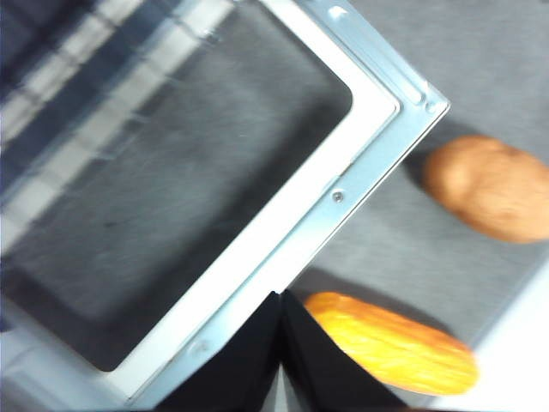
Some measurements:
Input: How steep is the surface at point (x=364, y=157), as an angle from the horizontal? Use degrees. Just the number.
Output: 18
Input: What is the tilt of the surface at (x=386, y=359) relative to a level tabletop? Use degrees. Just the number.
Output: 4
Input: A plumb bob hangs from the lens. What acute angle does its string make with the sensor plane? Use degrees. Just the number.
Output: 84
